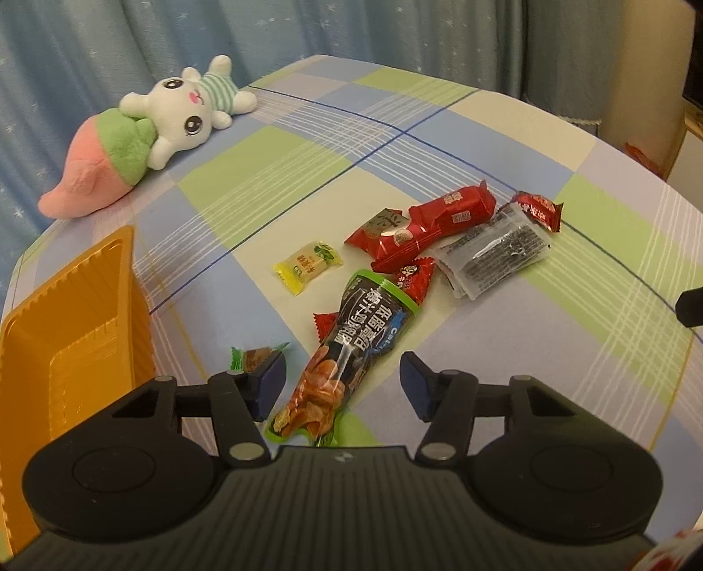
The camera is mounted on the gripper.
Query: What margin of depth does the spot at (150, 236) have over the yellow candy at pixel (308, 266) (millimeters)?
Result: about 80 mm
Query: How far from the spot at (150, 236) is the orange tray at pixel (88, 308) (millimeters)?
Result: about 111 mm
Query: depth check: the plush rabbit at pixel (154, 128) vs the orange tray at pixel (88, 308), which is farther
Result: the plush rabbit
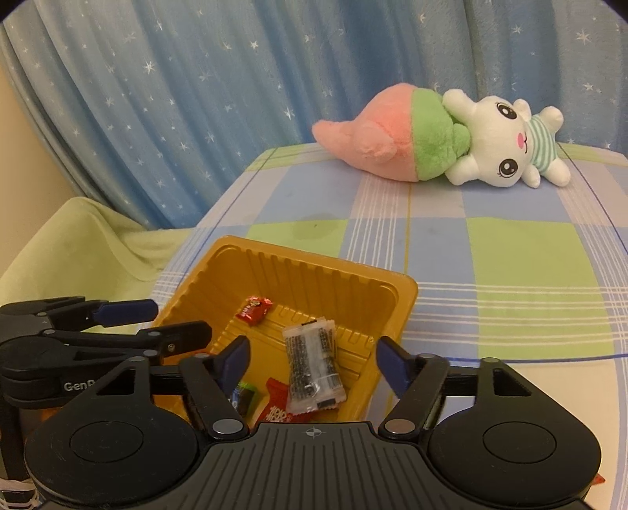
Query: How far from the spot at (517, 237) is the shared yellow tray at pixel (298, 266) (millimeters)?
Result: about 243 mm
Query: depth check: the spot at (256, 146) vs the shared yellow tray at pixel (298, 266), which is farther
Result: the spot at (256, 146)
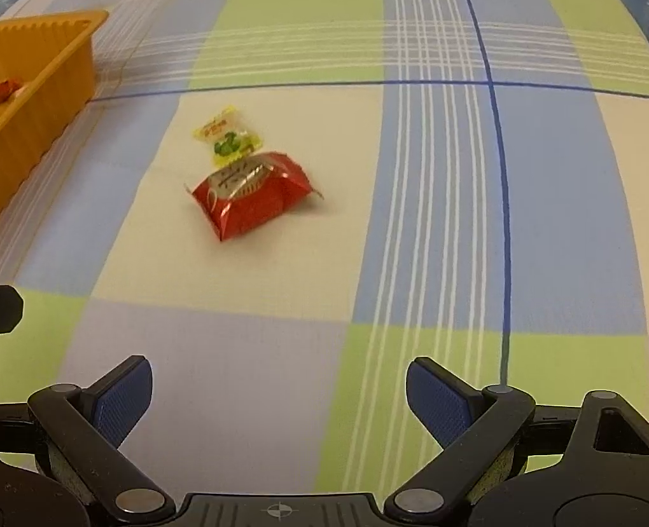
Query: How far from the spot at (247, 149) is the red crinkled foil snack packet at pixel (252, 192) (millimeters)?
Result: about 63 mm
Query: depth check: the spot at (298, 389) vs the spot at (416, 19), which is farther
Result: the spot at (416, 19)
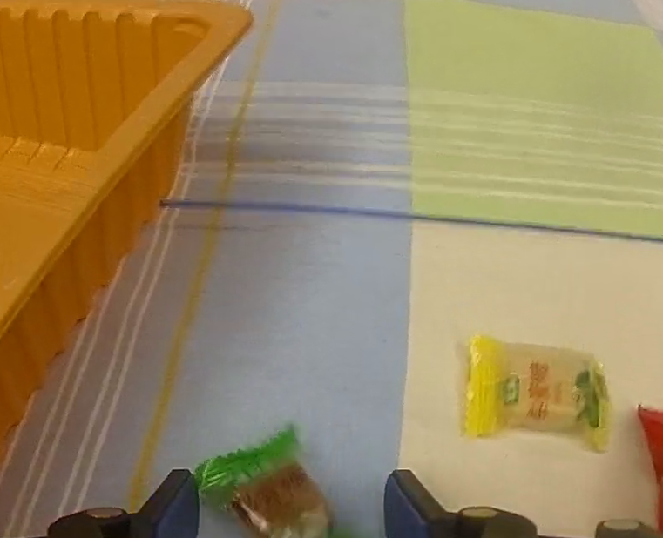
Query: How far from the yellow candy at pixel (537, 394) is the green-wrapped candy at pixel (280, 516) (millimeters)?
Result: about 80 mm
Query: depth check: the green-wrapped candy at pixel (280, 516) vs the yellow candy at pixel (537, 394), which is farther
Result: the yellow candy
